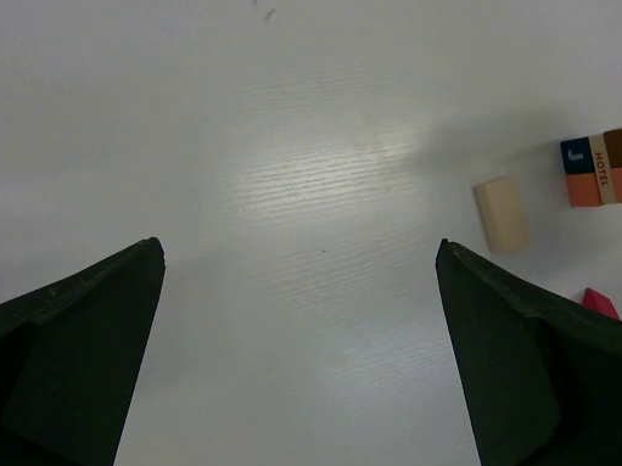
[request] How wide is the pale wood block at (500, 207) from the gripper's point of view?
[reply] ~0.036 metres
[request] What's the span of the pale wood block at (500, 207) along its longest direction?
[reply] ~0.061 metres
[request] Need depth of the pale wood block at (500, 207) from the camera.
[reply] ~0.392 metres
